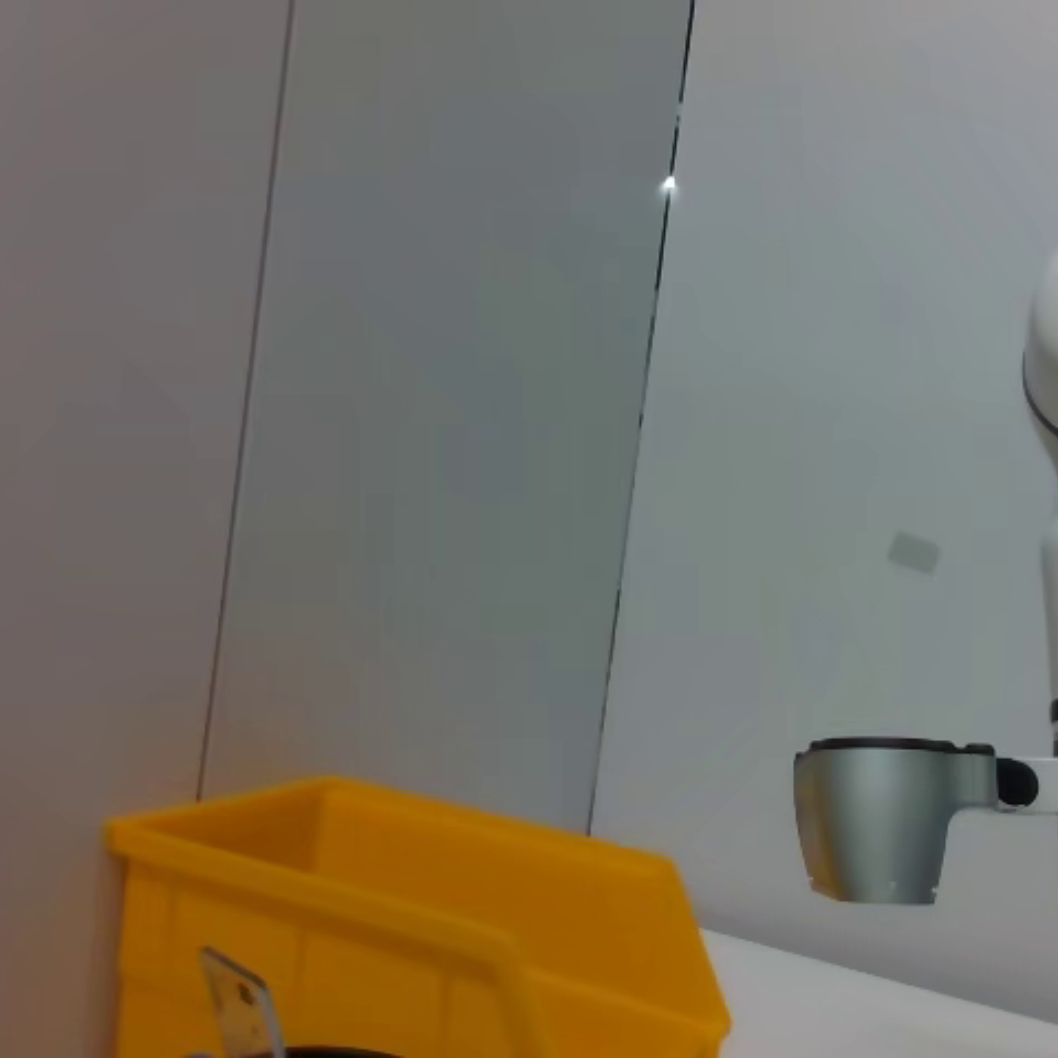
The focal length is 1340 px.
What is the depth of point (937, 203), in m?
0.868
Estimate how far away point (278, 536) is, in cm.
59.7
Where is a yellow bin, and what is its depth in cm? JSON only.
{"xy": [424, 929], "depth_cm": 46.4}
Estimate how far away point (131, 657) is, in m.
0.526
